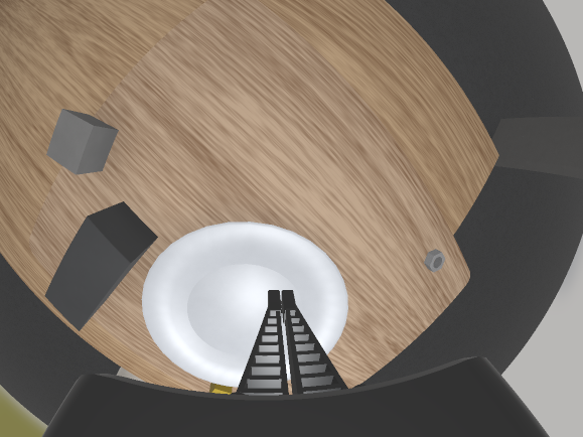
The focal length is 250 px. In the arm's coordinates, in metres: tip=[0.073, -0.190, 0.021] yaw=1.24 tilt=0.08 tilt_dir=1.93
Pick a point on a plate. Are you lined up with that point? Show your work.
Plate: pixel (229, 295)
Spot straight below the gripper: (267, 241)
Error right in the image ~ -0.042 m
Error up in the image ~ -0.067 m
Image right, in the arm's axes = (cos(yaw), sin(yaw)) = (cos(1.24), sin(1.24)) = (0.325, 0.946)
Image up, in the arm's axes = (-sin(yaw), cos(yaw)) = (-0.946, 0.325)
Move = error right * image right + error up * image up = -0.042 * (0.325, 0.946) + (-0.067) * (-0.946, 0.325) = (0.050, -0.062) m
Goal = tip + move = (0.073, -0.190) + (0.050, -0.062) = (0.123, -0.252) m
Distance to move = sqrt(0.050**2 + (-0.062)**2) = 0.080 m
Lined up (within 0.02 m)? 0.080 >= 0.02, so no
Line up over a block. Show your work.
Block: pixel (98, 262)
Spot straight below the gripper: (267, 241)
Error right in the image ~ -0.151 m
Error up in the image ~ -0.002 m
Image right, in the arm's axes = (cos(yaw), sin(yaw)) = (cos(1.24), sin(1.24)) = (0.325, 0.946)
Image up, in the arm's axes = (-sin(yaw), cos(yaw)) = (-0.946, 0.325)
Move = error right * image right + error up * image up = -0.151 * (0.325, 0.946) + (-0.002) * (-0.946, 0.325) = (-0.047, -0.143) m
Goal = tip + move = (0.073, -0.190) + (-0.047, -0.143) = (0.026, -0.333) m
Distance to move = sqrt((-0.047)**2 + (-0.143)**2) = 0.151 m
Lined up before moving (within 0.02 m)? 0.151 >= 0.02, so no
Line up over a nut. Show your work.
Nut: pixel (438, 261)
Spot straight below the gripper: (267, 241)
Error right in the image ~ 0.232 m
Error up in the image ~ -0.042 m
Image right, in the arm's axes = (cos(yaw), sin(yaw)) = (cos(1.24), sin(1.24)) = (0.325, 0.946)
Image up, in the arm's axes = (-sin(yaw), cos(yaw)) = (-0.946, 0.325)
Move = error right * image right + error up * image up = 0.232 * (0.325, 0.946) + (-0.042) * (-0.946, 0.325) = (0.115, 0.206) m
Goal = tip + move = (0.073, -0.190) + (0.115, 0.206) = (0.188, 0.016) m
Distance to move = sqrt(0.115**2 + 0.206**2) = 0.236 m
Lined up before moving (within 0.02 m)? 0.236 >= 0.02, so no
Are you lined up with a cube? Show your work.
Cube: pixel (81, 142)
Spot straight below the gripper: (267, 241)
Error right in the image ~ -0.173 m
Error up in the image ~ 0.101 m
Image right, in the arm's axes = (cos(yaw), sin(yaw)) = (cos(1.24), sin(1.24)) = (0.325, 0.946)
Image up, in the arm's axes = (-sin(yaw), cos(yaw)) = (-0.946, 0.325)
Move = error right * image right + error up * image up = -0.173 * (0.325, 0.946) + 0.101 * (-0.946, 0.325) = (-0.152, -0.131) m
Goal = tip + move = (0.073, -0.190) + (-0.152, -0.131) = (-0.079, -0.321) m
Distance to move = sqrt((-0.152)**2 + (-0.131)**2) = 0.201 m
Lined up (within 0.02 m)? 0.201 >= 0.02, so no
